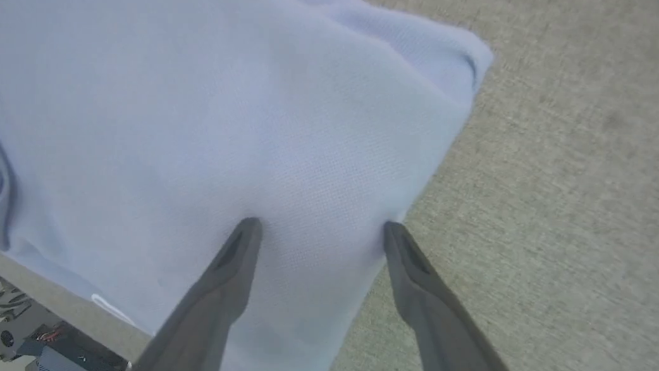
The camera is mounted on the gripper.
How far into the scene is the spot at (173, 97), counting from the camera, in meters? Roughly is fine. The camera is 0.12 m from the spot at (173, 97).
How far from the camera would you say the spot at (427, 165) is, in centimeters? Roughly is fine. Looks like 11 cm.
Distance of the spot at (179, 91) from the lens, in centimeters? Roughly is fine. It's about 12 cm away.
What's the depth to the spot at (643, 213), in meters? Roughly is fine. The camera is 0.10 m from the spot at (643, 213).
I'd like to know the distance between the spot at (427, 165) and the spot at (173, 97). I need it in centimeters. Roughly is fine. Somewhere around 10 cm.
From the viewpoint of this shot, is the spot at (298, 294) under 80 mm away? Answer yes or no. no
